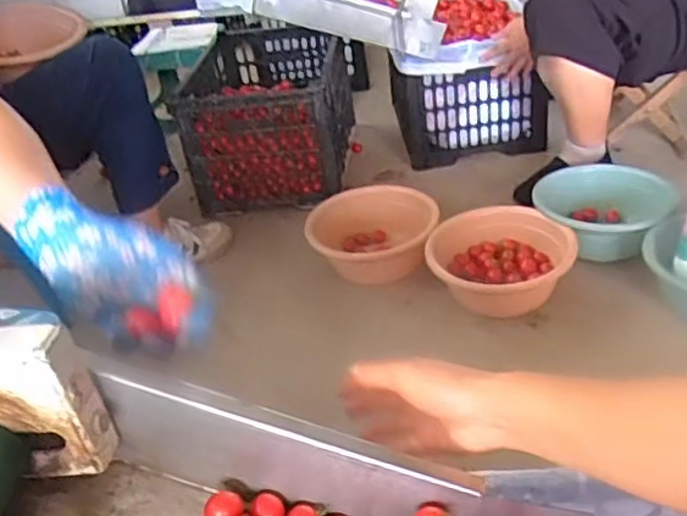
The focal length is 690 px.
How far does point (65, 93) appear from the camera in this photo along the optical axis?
1314mm

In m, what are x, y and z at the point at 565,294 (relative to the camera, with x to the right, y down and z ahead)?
(0.390, 0.065, 1.193)

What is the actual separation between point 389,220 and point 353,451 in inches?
39.52

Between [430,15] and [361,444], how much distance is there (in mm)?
1282

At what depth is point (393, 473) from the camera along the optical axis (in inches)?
17.91

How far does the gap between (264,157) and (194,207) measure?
21.0 cm

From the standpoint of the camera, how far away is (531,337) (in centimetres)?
120.8

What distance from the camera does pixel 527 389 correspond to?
1.495 ft

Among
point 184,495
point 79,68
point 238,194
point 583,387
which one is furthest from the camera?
point 238,194

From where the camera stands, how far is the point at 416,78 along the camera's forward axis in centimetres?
161.8

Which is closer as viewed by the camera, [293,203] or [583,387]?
[583,387]

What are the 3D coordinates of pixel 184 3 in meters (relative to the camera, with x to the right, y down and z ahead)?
(-0.313, -0.506, 1.439)

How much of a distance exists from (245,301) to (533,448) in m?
0.90

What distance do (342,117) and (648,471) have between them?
4.272 feet

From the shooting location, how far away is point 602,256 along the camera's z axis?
1.24m

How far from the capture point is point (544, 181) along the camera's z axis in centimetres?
132.0

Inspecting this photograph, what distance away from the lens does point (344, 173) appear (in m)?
1.65

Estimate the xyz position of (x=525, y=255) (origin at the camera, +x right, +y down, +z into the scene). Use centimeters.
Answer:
(34.3, -0.4, 129.1)

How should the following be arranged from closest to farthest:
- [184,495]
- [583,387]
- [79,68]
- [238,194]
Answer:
[583,387] < [184,495] < [79,68] < [238,194]

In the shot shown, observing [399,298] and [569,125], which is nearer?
[399,298]

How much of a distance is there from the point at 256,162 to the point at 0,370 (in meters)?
1.20

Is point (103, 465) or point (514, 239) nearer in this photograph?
point (103, 465)

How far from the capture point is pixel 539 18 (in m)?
1.28
